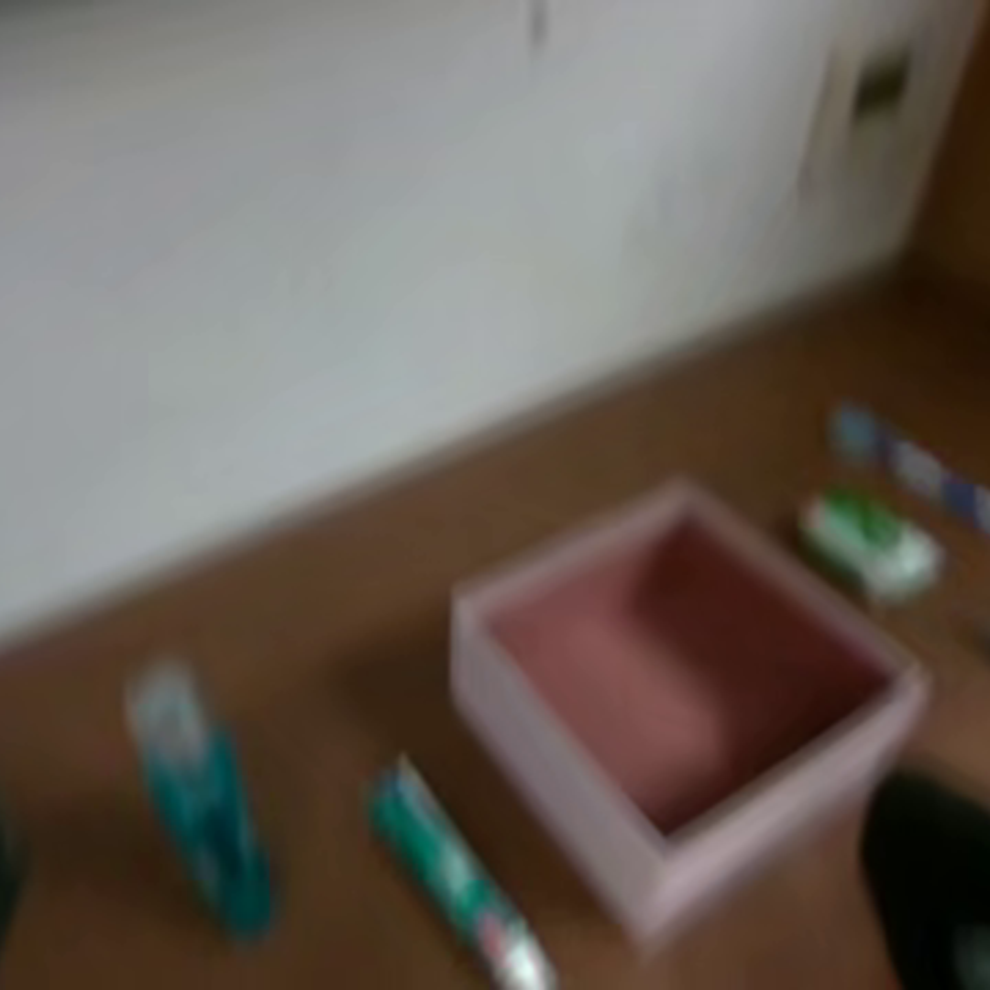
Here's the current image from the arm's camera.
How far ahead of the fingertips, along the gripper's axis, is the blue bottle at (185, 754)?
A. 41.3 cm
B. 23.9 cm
B. 23.9 cm
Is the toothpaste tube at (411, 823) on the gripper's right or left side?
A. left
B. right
A. left
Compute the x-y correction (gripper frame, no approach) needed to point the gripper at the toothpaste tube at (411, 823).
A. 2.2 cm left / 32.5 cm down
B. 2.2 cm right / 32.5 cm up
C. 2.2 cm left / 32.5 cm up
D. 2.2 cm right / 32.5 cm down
A. 2.2 cm left / 32.5 cm down
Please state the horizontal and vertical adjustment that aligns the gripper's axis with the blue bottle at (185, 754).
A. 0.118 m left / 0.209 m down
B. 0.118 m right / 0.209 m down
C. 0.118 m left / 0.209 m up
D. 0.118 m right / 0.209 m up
A. 0.118 m left / 0.209 m down
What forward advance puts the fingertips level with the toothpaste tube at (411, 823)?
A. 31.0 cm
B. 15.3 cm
A. 31.0 cm
